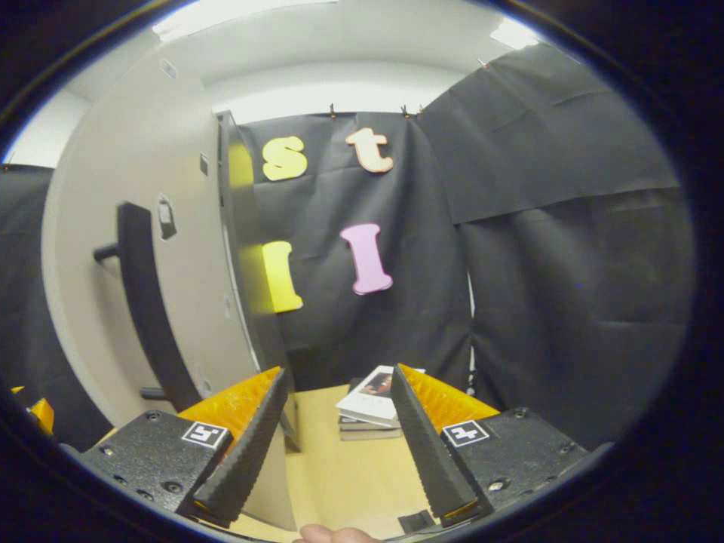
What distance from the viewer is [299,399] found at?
2.388 ft

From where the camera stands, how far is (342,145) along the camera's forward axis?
101.2 cm

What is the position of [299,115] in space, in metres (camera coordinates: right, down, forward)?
(-0.295, -0.929, 0.988)

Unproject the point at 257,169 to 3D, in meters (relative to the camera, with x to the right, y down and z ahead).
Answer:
(-0.452, -0.525, 0.928)

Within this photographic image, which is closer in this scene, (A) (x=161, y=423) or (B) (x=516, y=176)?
(A) (x=161, y=423)

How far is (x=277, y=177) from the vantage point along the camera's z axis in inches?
37.28

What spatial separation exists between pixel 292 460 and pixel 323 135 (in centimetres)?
144.4

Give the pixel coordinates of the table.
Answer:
(340, 467)

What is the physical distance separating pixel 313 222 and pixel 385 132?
0.663 meters

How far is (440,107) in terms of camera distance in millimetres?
890

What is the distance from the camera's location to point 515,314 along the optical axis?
0.830m

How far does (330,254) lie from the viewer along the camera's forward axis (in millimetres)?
969

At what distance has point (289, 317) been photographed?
2.967 feet

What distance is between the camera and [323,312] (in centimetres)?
94.0

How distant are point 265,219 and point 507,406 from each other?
146.8 cm

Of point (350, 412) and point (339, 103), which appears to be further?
point (339, 103)

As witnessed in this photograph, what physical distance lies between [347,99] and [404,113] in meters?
0.326

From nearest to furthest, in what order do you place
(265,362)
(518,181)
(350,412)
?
(265,362), (350,412), (518,181)
